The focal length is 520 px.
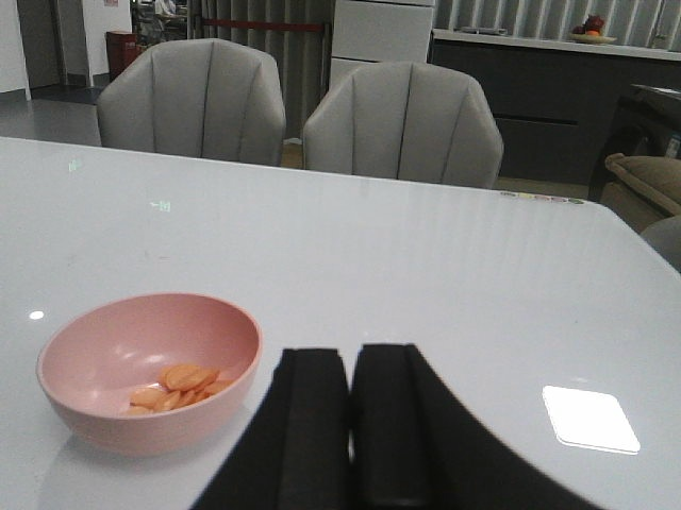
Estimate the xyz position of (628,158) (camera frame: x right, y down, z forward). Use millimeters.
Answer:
(860, -248, 1563)

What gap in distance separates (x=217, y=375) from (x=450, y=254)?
360 mm

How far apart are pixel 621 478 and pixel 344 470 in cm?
34.1

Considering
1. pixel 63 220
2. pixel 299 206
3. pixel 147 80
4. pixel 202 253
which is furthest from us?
pixel 147 80

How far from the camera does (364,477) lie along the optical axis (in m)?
0.08

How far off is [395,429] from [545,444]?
32.4 centimetres

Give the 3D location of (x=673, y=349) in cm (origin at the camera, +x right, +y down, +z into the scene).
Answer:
(31.4, 10.0, 49.5)

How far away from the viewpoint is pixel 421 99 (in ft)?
4.29

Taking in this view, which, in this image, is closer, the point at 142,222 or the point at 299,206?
the point at 142,222

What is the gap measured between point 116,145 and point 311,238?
0.89 meters

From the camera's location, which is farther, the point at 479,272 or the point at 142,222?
the point at 142,222

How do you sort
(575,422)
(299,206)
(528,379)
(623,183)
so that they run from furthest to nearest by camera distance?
(623,183)
(299,206)
(528,379)
(575,422)

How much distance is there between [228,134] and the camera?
1382mm

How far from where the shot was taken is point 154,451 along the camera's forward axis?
0.30 m

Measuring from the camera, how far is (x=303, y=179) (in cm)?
88.2

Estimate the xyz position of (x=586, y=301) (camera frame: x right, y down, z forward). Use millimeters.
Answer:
(267, 63, 565)

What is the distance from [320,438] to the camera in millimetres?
89

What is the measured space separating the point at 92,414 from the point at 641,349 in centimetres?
46.2

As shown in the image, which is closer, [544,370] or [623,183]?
[544,370]

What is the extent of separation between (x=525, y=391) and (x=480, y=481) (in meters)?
0.38

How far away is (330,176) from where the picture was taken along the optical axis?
90.6 cm

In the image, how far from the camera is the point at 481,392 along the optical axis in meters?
0.41

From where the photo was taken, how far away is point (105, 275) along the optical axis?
1.744 feet
